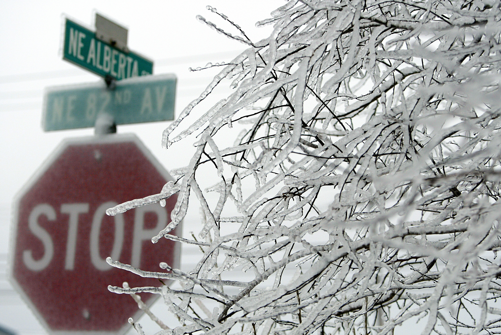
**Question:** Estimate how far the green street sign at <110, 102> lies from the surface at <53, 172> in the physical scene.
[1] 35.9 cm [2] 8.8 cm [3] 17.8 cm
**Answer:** [1] 35.9 cm

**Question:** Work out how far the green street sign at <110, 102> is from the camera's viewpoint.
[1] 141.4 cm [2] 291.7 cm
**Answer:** [2] 291.7 cm

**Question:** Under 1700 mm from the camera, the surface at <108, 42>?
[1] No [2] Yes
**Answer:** [1] No

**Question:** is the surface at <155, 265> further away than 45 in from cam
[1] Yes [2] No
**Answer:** [1] Yes

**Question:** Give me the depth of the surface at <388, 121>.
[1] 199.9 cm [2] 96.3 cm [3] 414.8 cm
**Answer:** [1] 199.9 cm

